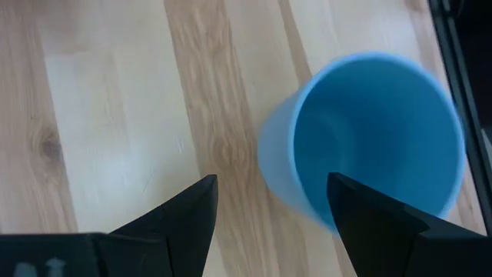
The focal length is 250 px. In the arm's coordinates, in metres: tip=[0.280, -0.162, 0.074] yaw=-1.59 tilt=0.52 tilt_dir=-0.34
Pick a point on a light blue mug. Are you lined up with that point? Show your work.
Light blue mug: pixel (366, 126)
Going straight down, the gripper lands at: (243, 181)
Gap right in the picture ≈ 0.078 m
Gap up in the picture ≈ 0.037 m
Picture right, in the arm's axes = (cos(yaw), sin(yaw)) = (cos(-1.59), sin(-1.59)) = (-0.019, -1.000)
Picture up, in the arm's axes = (-sin(yaw), cos(yaw)) = (1.000, -0.019)
Move = gap right · picture right + gap up · picture up = 0.078 · (-0.019, -1.000) + 0.037 · (1.000, -0.019) = (0.036, -0.079) m
Target = tip + move = (0.280, -0.162) + (0.036, -0.079) = (0.316, -0.241) m
Distance to move = √(0.036² + (-0.079)²) = 0.087 m
Lined up (within 0.02 m)? 0.087 ≥ 0.02, so no
